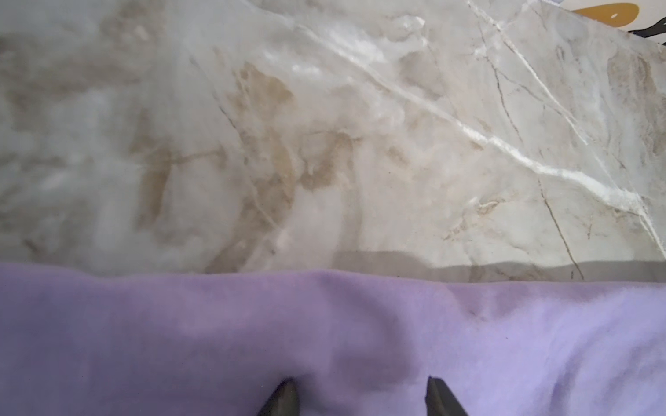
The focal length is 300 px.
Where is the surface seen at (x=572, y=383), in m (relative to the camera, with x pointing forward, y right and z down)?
(0.123, 0.112, 0.076)

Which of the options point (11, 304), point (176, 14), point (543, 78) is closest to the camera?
point (11, 304)

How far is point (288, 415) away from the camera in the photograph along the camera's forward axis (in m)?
0.081

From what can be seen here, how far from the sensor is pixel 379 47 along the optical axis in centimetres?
13.0

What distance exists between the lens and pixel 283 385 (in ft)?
0.293

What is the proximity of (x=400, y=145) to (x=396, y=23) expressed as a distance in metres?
0.053

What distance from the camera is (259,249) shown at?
0.331 ft

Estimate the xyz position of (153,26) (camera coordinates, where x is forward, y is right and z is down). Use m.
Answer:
(0.103, -0.055, -0.053)

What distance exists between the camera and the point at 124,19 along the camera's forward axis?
0.101 meters

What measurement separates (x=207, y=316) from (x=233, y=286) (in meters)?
0.010

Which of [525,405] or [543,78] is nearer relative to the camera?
[525,405]

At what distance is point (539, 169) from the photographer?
149 mm

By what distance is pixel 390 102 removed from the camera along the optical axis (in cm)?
12.7

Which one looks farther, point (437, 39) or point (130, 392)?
point (437, 39)

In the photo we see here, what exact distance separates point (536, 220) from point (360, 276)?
0.342ft

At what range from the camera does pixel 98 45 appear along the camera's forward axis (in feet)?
0.321
